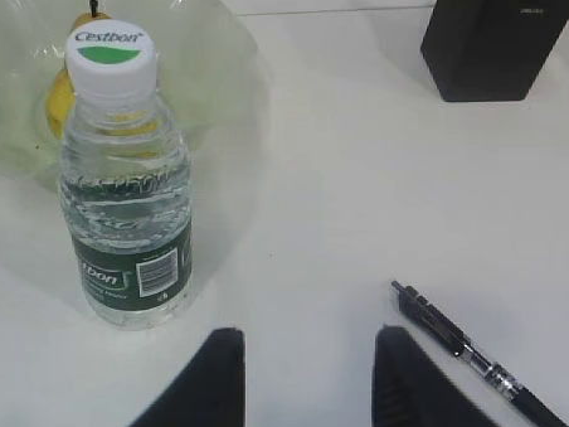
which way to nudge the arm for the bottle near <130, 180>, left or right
Left.
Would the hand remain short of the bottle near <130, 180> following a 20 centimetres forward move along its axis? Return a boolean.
False
